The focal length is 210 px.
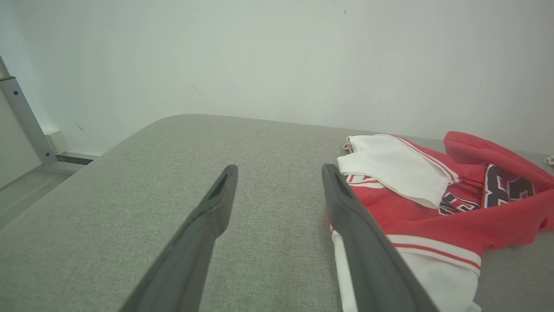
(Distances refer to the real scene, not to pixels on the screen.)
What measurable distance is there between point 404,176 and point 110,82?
2.727 ft

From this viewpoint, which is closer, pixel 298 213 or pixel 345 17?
pixel 298 213

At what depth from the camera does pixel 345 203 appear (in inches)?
3.28

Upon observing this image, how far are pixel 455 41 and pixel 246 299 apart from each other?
2.420 feet

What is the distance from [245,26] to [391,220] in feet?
1.87

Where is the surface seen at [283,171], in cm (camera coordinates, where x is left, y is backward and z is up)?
(-0.9, -30.7, -1.0)

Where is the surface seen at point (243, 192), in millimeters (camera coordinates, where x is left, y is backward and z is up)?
(43, -269, -35)

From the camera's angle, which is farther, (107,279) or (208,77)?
(208,77)

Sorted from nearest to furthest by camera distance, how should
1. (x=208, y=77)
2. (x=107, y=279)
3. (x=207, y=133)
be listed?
(x=107, y=279) → (x=207, y=133) → (x=208, y=77)

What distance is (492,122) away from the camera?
611 mm

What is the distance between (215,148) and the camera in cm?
35.2

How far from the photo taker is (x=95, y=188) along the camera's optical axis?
268 millimetres

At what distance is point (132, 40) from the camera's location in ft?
1.90

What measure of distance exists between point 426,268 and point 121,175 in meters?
0.38

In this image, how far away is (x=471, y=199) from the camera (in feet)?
0.82

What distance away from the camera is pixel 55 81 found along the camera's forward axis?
2.138 ft

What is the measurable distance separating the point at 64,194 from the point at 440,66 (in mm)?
833

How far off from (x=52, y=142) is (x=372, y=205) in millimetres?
1027

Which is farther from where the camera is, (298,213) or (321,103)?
(321,103)

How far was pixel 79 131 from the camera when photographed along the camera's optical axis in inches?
29.00

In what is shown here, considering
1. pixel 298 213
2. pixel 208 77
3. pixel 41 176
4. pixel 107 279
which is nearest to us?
pixel 107 279

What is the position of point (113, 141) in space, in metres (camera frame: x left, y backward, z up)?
(0.592, -0.746, 0.083)

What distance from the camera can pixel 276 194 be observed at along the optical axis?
0.27 metres
